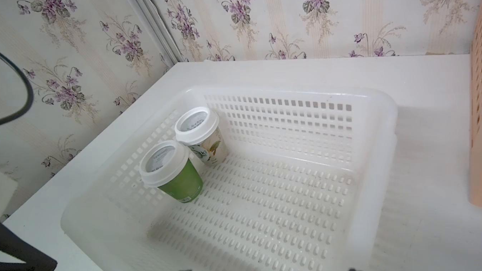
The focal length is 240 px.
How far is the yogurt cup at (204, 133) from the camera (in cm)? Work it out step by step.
Real span ≈ 9.7 cm
Edges: (182, 115), (228, 153)
Span in pixels = √((228 - 182)² + (153 - 115)²) = 60 px
Depth = focal length × real span / span in pixels = 240 × 9.7 / 60 = 38.8 cm
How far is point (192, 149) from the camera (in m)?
0.386
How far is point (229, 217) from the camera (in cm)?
34.4
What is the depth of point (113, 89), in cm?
71.8
